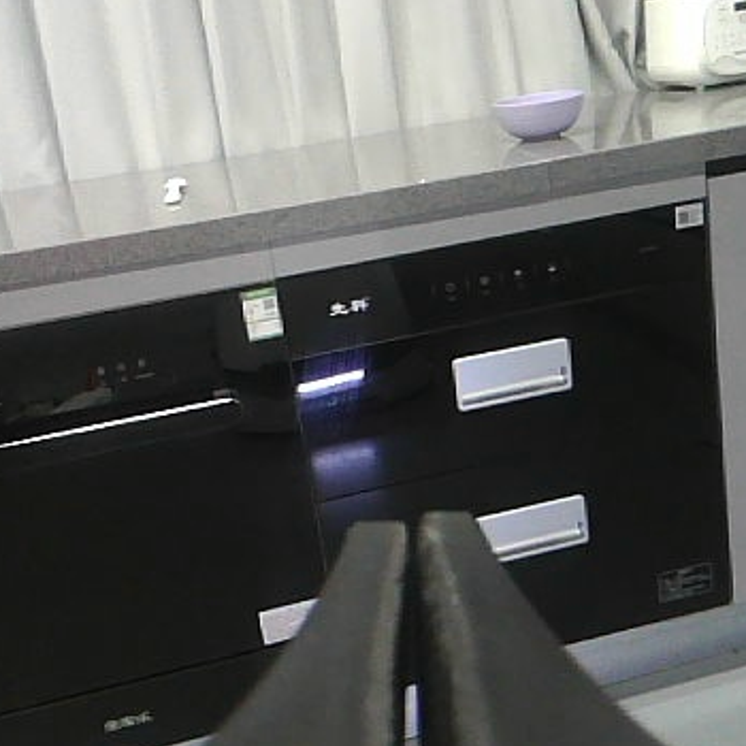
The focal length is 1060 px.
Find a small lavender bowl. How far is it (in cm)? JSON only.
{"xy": [536, 116], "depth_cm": 149.3}
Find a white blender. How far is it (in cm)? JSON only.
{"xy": [710, 9], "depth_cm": 178.7}
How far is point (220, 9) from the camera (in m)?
1.82
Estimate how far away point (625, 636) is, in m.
1.59
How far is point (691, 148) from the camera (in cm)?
138.7
